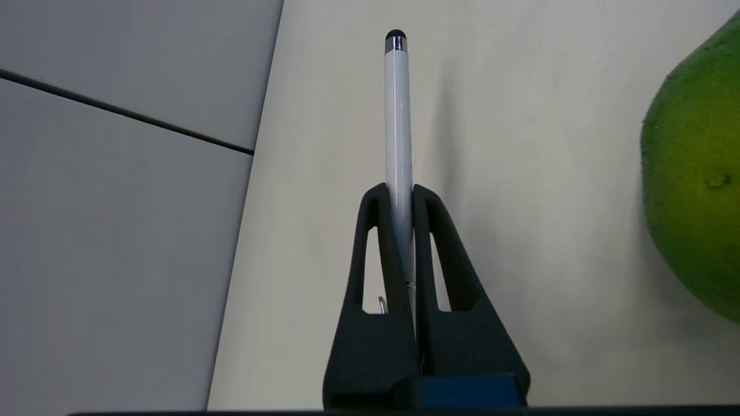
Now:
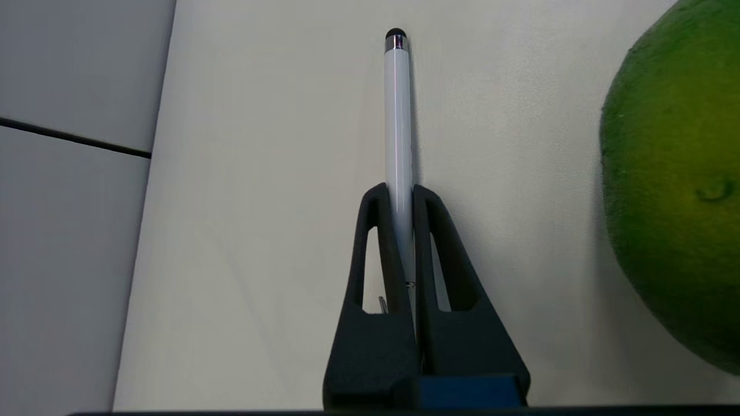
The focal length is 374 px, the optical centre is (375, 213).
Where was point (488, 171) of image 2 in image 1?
[545, 171]
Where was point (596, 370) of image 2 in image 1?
[634, 340]
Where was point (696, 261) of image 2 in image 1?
[705, 232]
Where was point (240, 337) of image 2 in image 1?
[323, 303]
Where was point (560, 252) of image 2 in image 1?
[606, 240]
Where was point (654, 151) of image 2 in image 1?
[677, 153]
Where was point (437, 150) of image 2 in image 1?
[502, 152]
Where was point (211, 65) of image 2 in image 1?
[307, 77]
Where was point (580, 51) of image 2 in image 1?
[631, 71]
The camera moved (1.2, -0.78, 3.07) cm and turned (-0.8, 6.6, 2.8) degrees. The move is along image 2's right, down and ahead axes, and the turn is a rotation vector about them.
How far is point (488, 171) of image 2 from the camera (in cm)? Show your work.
Match in image 1: (545, 171)
Lens distortion: small
With the camera's turn undone = (545, 171) rotated by (0.8, -6.6, -2.8) degrees = (493, 161)
Shift in y = 161 - 171 = -10 px
Pixels from centre = 161 - 213 = -52 px
Depth = (focal length × move down - pixels from centre × move ahead) / shift = (374 × (-0.78) - (-52) × 3.07) / (-10) = (-291.72 - (-159.64)) / (-10) = -132.08 / (-10) = 13.2 cm
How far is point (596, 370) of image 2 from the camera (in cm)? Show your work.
Match in image 1: (634, 340)
Lens distortion: small
With the camera's turn undone = (634, 340) rotated by (0.8, -6.6, -2.8) degrees = (579, 315)
Shift in y = 315 - 370 = -55 px
Pixels from centre = 315 - 213 = 102 px
Depth = (focal length × move down - pixels from centre × move ahead) / shift = (374 × (-0.78) - 102 × 3.07) / (-55) = (-291.72 - 313.14) / (-55) = -604.86 / (-55) = 11.0 cm
